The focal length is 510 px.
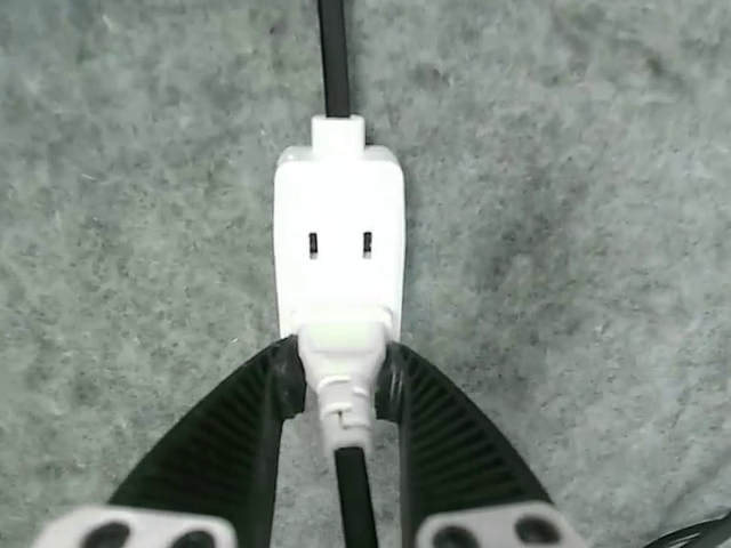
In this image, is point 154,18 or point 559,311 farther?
point 559,311

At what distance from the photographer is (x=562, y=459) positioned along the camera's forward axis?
6.04 inches

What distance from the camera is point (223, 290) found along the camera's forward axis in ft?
0.414

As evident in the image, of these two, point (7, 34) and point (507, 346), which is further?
point (507, 346)

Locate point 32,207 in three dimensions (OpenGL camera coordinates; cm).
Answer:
(-7.7, 1.5, -11.6)

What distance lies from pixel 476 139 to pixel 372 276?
1.47 inches

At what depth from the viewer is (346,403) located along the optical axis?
0.354 feet

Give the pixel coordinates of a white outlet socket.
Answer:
(339, 247)

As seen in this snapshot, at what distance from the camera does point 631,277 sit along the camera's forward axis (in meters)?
0.127

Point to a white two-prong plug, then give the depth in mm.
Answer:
(342, 348), 112 mm

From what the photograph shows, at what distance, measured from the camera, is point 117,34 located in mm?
101

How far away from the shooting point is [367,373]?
0.368 ft

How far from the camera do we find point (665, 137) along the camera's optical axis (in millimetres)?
113

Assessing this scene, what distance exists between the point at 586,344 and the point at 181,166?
0.109 metres

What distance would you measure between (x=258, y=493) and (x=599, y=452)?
4.29 inches

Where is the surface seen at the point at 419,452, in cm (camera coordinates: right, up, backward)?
(0.8, -3.3, -9.4)

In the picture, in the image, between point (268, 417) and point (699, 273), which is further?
point (699, 273)

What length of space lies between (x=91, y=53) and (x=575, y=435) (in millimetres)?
153

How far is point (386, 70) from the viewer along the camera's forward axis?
105mm
